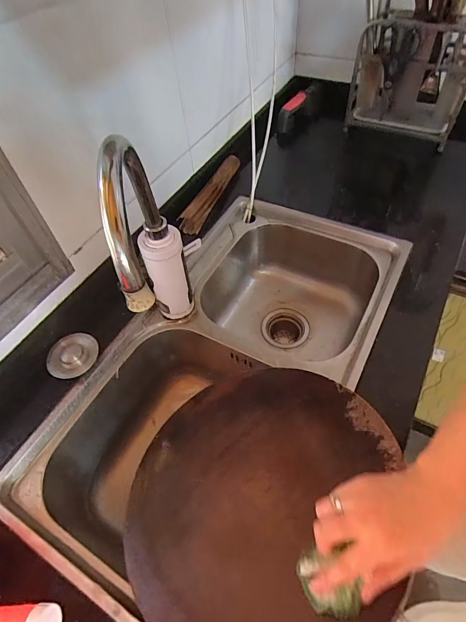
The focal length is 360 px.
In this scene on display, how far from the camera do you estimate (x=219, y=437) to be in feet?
1.685

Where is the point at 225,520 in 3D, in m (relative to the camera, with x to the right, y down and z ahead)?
(-0.009, 0.251, 0.428)

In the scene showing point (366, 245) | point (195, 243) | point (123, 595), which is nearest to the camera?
point (123, 595)

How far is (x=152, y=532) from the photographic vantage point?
1.470ft

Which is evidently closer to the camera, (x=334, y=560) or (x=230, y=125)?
(x=334, y=560)

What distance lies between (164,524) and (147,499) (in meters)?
0.046

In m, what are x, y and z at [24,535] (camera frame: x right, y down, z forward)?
(-0.265, 0.286, 0.456)

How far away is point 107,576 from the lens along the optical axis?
1.434 feet

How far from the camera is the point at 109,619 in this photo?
1.320ft

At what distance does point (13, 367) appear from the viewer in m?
0.560

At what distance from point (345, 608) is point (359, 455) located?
15.2 cm

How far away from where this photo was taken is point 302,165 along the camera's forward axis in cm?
106.7

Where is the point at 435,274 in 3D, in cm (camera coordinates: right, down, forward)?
(71.4, -12.8, 126.4)

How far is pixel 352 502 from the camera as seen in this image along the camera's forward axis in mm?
351

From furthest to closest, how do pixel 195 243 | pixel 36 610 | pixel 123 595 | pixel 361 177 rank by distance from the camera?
pixel 361 177, pixel 195 243, pixel 123 595, pixel 36 610

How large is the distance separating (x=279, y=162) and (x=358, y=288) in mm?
499

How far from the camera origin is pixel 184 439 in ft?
1.739

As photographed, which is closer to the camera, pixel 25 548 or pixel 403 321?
pixel 25 548

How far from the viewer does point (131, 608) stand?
16.15 inches

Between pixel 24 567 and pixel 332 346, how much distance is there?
64.0 centimetres

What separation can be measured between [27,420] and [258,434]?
1.158 feet

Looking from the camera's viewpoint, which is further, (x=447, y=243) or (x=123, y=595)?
(x=447, y=243)

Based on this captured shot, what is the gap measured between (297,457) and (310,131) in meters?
0.882
